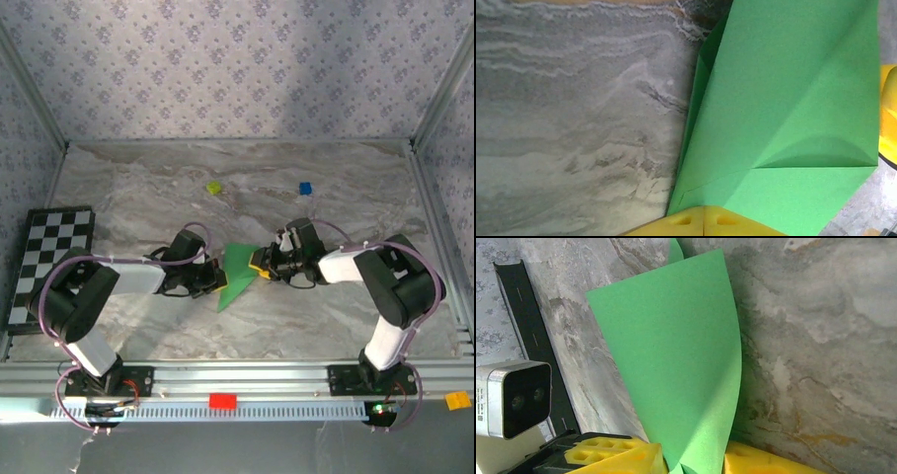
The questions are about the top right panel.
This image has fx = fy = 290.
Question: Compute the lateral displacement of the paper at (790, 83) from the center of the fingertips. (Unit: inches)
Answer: Right: 1.2 in.

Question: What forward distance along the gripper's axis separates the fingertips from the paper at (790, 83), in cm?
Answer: 2.6 cm.

